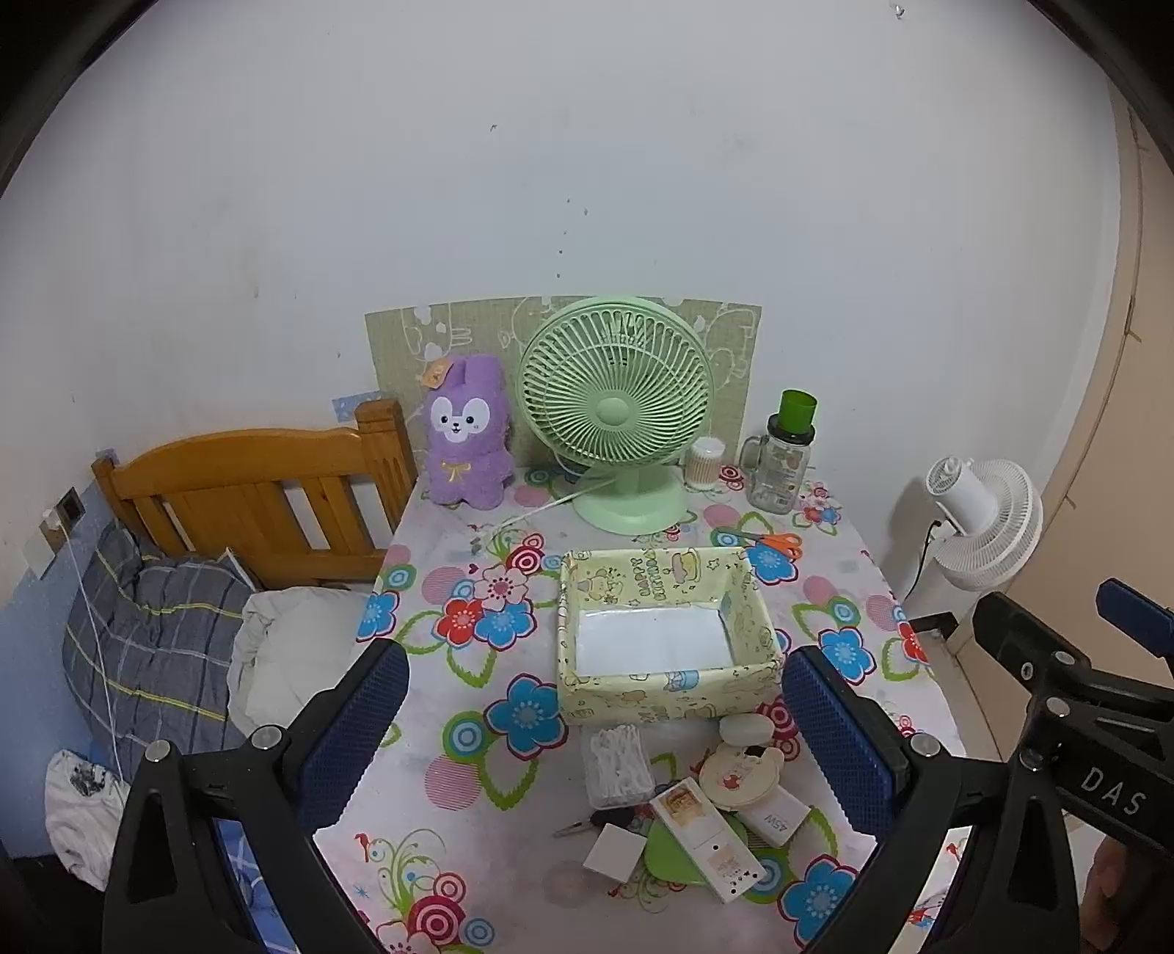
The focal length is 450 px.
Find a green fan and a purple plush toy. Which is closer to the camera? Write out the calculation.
Green fan: pixel (613, 376), depth: about 43.7 cm
Purple plush toy: pixel (467, 412), depth: about 60.9 cm
Compare the depths: 43.7 < 60.9
Closer: green fan
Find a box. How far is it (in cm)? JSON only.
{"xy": [662, 634], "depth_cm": 48.7}
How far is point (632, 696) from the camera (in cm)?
35.7
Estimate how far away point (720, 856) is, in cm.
28.2
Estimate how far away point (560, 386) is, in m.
0.458
